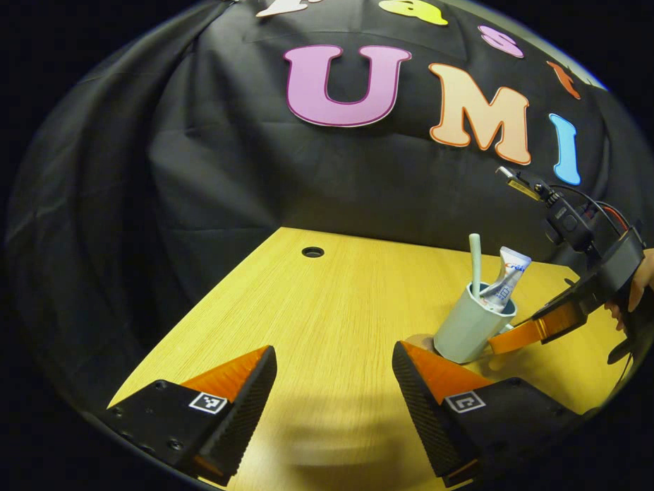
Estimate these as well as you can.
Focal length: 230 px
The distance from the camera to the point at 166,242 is 23 inches.
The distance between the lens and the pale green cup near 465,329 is 8 inches.
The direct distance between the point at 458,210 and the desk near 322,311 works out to 19 inches.
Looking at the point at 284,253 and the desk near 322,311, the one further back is the point at 284,253.
